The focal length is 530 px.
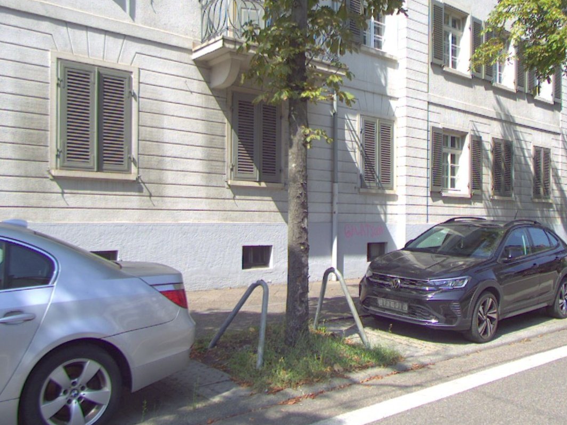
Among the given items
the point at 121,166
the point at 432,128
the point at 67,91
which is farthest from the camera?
the point at 432,128

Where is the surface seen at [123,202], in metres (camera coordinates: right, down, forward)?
(-2.74, -0.16, 9.10)

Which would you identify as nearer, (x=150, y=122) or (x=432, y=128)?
(x=150, y=122)

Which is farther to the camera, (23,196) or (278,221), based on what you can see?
(278,221)

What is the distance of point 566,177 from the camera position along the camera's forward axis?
18.9 m

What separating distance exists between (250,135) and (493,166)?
8688 millimetres

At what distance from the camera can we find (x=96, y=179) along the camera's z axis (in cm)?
879

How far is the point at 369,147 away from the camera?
13135 millimetres

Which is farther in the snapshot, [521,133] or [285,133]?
[521,133]

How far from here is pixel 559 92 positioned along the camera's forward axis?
18.5 m

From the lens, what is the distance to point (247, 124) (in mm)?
10681

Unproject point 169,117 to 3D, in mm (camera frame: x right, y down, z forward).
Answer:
(-2058, -1653, 9633)

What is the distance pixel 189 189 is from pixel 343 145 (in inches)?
164

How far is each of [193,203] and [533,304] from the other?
234 inches

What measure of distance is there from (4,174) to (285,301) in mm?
4770

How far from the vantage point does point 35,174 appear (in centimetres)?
822

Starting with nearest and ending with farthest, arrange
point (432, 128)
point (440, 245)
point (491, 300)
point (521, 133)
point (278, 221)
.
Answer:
point (491, 300), point (440, 245), point (278, 221), point (432, 128), point (521, 133)

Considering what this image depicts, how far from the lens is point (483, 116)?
51.4ft

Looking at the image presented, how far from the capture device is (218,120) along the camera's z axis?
33.7 ft

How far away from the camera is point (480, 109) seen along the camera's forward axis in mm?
15504

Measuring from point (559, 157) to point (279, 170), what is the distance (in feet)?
40.4

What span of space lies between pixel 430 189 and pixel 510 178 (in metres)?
4.20

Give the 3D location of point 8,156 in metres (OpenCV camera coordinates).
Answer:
(-4.14, -0.82, 8.00)
